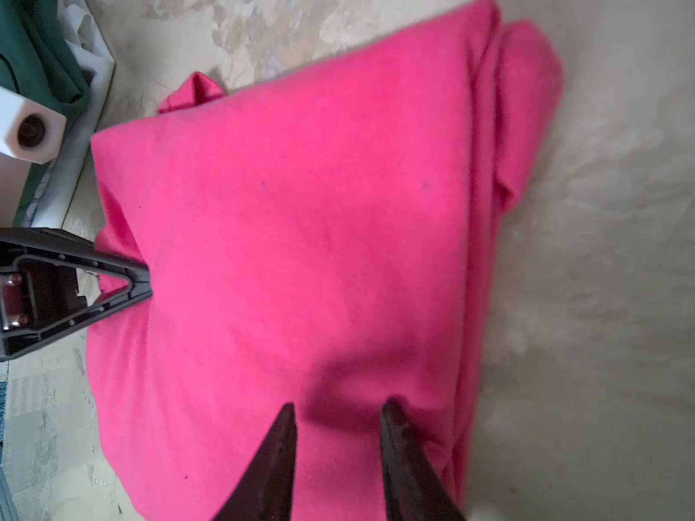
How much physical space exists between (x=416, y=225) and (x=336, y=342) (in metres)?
0.046

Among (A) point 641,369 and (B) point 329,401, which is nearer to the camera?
(A) point 641,369

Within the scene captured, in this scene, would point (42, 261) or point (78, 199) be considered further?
point (78, 199)

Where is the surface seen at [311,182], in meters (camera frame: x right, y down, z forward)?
(-0.013, -0.025, 0.100)

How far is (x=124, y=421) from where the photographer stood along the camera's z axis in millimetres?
182

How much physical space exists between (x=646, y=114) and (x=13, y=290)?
0.273m

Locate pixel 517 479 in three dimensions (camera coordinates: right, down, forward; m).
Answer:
(0.048, 0.058, 0.084)

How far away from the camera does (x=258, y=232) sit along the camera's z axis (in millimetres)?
110

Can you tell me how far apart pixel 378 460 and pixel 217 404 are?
0.071 meters

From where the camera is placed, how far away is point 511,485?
85 mm

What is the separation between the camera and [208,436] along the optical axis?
126mm

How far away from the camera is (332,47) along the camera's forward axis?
122 mm

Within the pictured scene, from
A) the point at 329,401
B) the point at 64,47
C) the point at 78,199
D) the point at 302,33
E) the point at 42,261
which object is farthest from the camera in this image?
the point at 78,199

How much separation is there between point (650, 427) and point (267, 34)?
0.645ft

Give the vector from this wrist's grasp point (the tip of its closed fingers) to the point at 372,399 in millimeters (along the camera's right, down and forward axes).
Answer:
(12, -6, 4)

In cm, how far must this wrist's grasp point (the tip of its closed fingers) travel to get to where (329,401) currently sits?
1.2

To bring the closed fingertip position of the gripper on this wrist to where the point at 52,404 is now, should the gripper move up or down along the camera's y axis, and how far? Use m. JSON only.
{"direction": "down", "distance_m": 0.102}

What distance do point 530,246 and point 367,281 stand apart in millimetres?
48

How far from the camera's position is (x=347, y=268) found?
0.098 meters

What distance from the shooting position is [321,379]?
0.350ft

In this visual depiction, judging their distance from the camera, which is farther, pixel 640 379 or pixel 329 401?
pixel 329 401

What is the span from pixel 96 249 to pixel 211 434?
0.136m

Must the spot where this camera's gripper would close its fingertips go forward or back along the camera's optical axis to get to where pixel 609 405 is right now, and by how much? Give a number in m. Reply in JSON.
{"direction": "back", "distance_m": 0.020}

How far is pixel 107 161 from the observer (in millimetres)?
179

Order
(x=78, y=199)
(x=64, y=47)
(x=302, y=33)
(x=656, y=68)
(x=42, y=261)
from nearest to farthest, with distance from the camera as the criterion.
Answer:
(x=656, y=68), (x=302, y=33), (x=42, y=261), (x=64, y=47), (x=78, y=199)

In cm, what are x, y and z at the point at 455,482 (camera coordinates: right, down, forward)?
(3.2, 6.2, 8.9)

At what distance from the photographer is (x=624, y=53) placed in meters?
0.075
